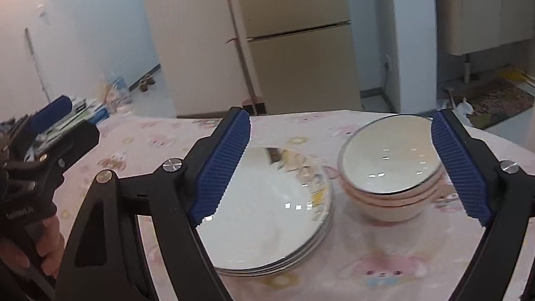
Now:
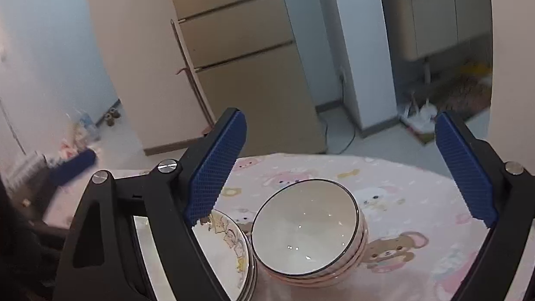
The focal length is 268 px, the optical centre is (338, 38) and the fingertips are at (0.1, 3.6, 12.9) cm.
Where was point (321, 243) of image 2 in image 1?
[403, 174]
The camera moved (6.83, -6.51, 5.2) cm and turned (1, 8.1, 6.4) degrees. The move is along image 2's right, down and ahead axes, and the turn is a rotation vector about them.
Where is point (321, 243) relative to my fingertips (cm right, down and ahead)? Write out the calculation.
In image 1: (403, 174)
Lens distortion: too large to triangulate
Depth by eye ≈ 21.5 cm
Right of the camera ≈ -1.7 cm
Down from the camera ≈ 21.0 cm
From the fingertips = (right, down, depth) - fingertips = (-1.7, 21.0, 21.5) - (0.1, 3.6, 12.9) = (-1.8, 17.4, 8.6) cm
Is that point where the fingertips would close? no
